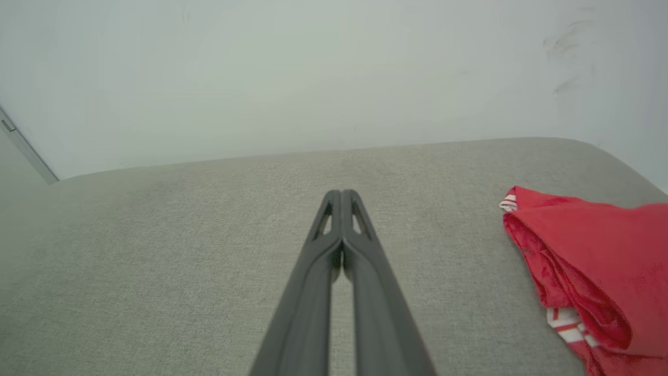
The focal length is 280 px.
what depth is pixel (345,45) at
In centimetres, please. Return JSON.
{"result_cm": 55.4}
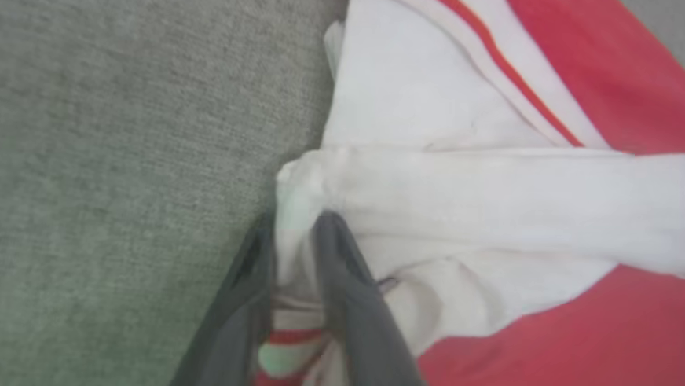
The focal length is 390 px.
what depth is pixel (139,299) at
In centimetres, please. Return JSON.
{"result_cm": 8.9}
